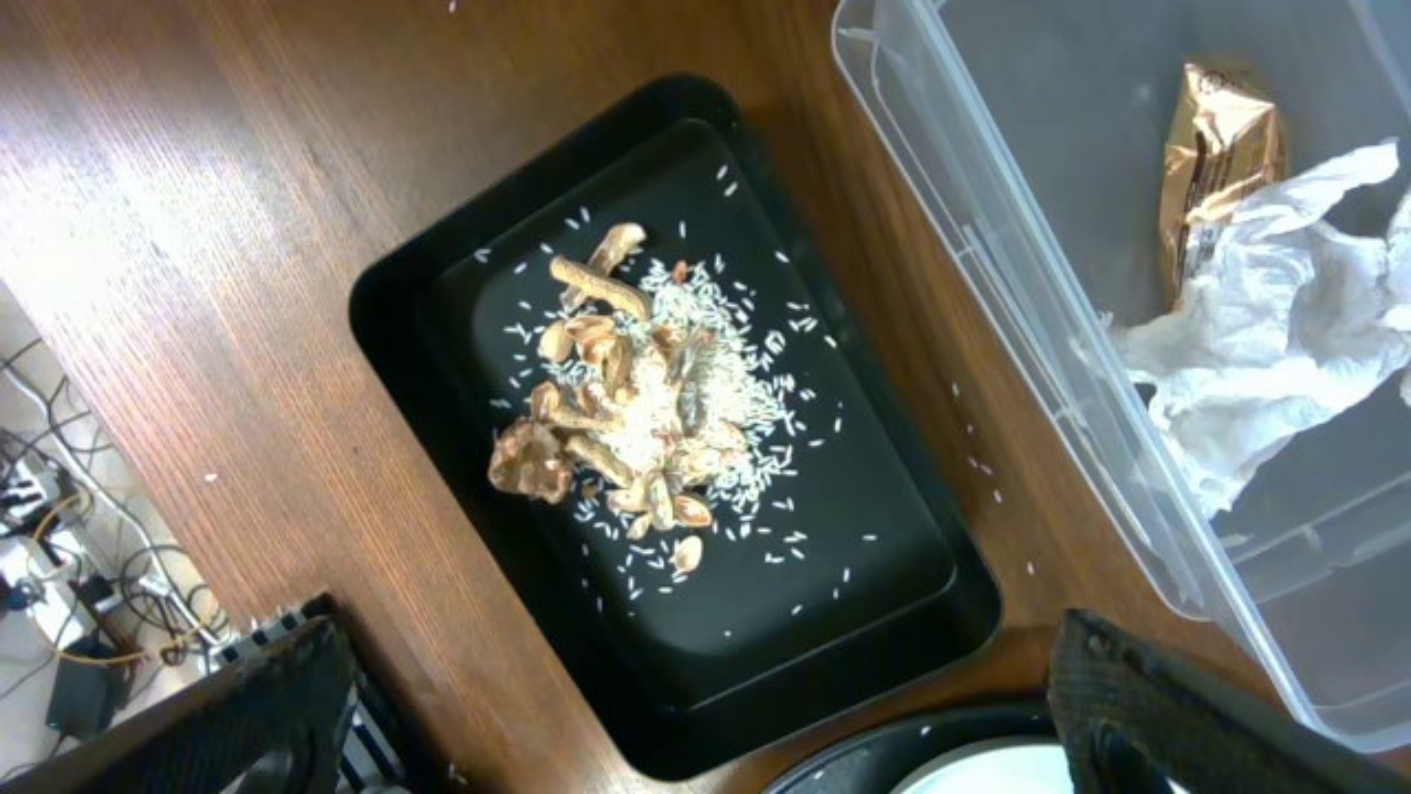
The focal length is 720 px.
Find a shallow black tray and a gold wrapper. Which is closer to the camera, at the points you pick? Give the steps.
Shallow black tray: at (708, 669), depth ≈ 36.4 cm
Gold wrapper: at (1226, 162), depth ≈ 26.9 cm
Comparison: 26.9 < 36.4
Answer: gold wrapper
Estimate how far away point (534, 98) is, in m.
0.320
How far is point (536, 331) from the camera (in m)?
0.338
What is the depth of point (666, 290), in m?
0.326
